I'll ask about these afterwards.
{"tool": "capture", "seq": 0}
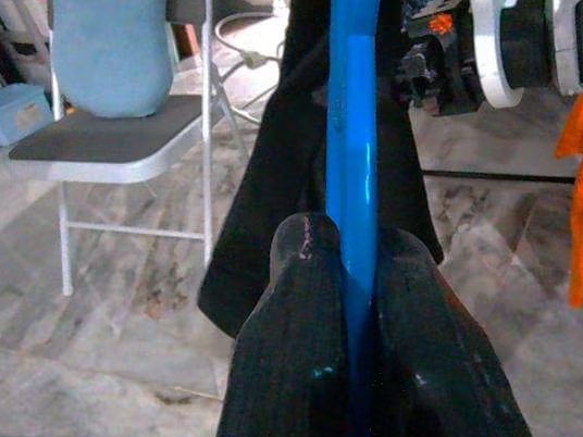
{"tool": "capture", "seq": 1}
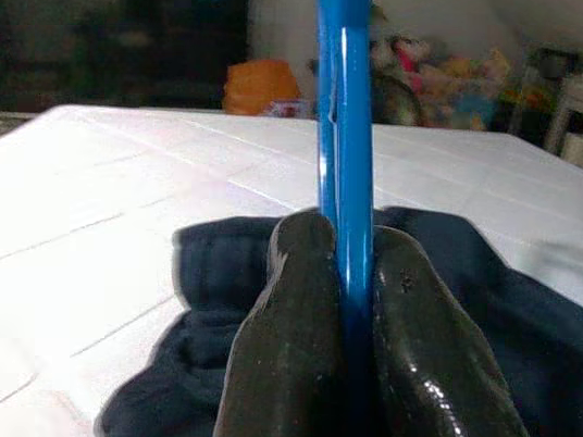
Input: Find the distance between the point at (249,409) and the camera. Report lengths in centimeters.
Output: 5.5 cm
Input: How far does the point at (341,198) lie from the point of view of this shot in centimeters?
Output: 8.0 cm
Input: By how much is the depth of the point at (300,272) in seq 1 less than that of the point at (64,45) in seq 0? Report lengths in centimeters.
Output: 89.4 cm
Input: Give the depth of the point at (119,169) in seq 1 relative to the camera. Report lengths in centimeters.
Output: 47.3 cm
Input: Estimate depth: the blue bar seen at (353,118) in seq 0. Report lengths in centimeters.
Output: 8.4 cm
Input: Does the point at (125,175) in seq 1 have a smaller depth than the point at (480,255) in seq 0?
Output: Yes
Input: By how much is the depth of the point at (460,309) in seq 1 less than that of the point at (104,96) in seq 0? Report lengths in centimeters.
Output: 91.4 cm
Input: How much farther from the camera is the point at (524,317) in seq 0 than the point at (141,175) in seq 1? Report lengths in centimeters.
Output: 44.3 cm
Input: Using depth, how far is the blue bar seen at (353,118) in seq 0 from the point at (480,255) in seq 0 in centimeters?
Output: 108.2 cm
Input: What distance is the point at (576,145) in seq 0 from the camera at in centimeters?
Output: 71.0 cm
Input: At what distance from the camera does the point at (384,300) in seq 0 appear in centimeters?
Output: 6.7 cm
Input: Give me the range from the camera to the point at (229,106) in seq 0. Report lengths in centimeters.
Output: 108.6 cm
